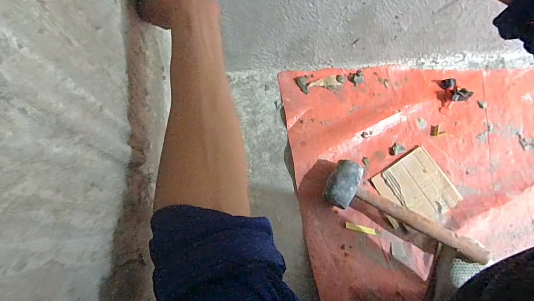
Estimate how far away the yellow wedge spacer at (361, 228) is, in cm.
67.0
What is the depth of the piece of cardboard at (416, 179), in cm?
69.4
